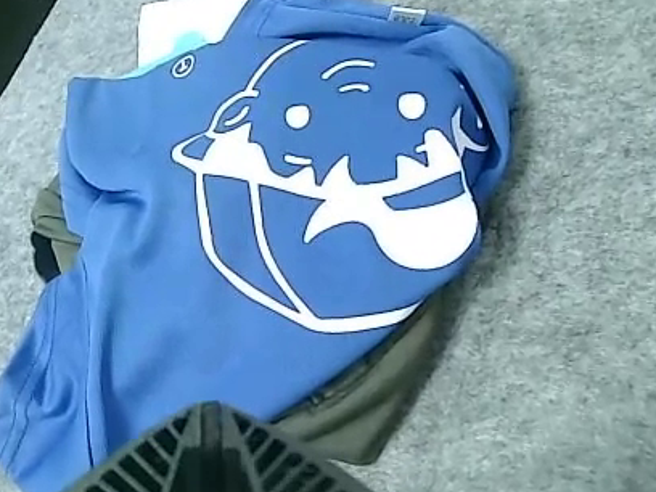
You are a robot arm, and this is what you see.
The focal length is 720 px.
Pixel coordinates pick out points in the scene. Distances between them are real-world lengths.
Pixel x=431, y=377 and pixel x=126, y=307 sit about 11.7 cm from each other.
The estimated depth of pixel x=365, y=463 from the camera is 25.9 cm.
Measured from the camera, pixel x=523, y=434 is 24.5 cm away.
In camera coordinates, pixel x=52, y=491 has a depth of 29.3 cm.
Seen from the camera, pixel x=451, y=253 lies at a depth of 26.0 cm.
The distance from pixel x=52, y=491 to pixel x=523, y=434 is 19.2 cm.
